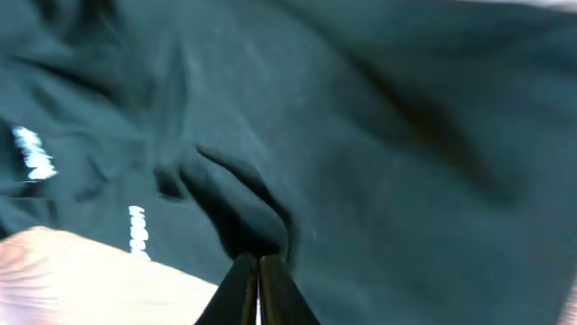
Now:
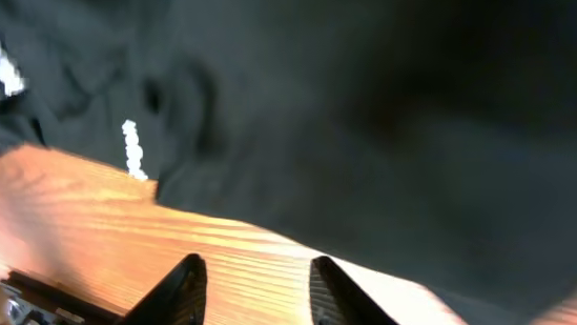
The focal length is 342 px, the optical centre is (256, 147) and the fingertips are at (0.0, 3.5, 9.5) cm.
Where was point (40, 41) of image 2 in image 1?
[72, 136]
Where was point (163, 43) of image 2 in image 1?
[174, 138]
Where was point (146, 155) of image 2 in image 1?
[150, 235]
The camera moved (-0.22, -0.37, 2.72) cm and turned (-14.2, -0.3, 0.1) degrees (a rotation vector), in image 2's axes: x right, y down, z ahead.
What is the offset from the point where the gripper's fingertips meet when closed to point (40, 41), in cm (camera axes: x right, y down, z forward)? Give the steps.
In image 1: (72, 136)
Lens distortion: small
Corrected for the turn = (72, 136) rotated by (14.2, 0.3, -0.1) degrees = (67, 49)
Parallax in x = 67 − 40 = 27 px
Pixels from centre = 67 − 256 = -189 px
Depth = (focal length × move right − pixels from centre × move ahead) ÷ parallax = (342 × (-0.22) − (-189) × 2.72) ÷ 27 = (-75.24 − (-514.08)) ÷ 27 = 438.84 ÷ 27 = 16.3 cm
Right of the camera = (x − centre x) × depth ÷ focal length = (40 − 256) × 16.3 ÷ 342 = -10.3 cm
Down from the camera = (y − centre y) × depth ÷ focal length = (41 − 147) × 16.3 ÷ 342 = -5.1 cm
From the fingertips = (right, down, depth) − fingertips = (-10.3, -5.1, 16.3) − (0.0, 3.5, 9.5) = (-10.3, -8.6, 6.8) cm
Between the fingers? no
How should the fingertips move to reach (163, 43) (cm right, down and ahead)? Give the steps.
In image 1: (174, 138)
Lens distortion: small
Corrected for the turn = (174, 138) rotated by (14.2, 0.3, -0.1) degrees = (173, 51)
Parallax in x = 173 − 163 = 10 px
Pixels from centre = 173 − 256 = -83 px
Depth = (focal length × move right − pixels from centre × move ahead) ÷ parallax = (342 × (-0.22) − (-83) × 2.72) ÷ 10 = (-75.24 − (-225.76)) ÷ 10 = 150.52 ÷ 10 = 15.1 cm
Right of the camera = (x − centre x) × depth ÷ focal length = (163 − 256) × 15.1 ÷ 342 = -4.1 cm
Down from the camera = (y − centre y) × depth ÷ focal length = (43 − 147) × 15.1 ÷ 342 = -4.6 cm
From the fingertips = (right, down, depth) − fingertips = (-4.1, -4.6, 15.1) − (0.0, 3.5, 9.5) = (-4.1, -8.1, 5.6) cm
Between the fingers? no
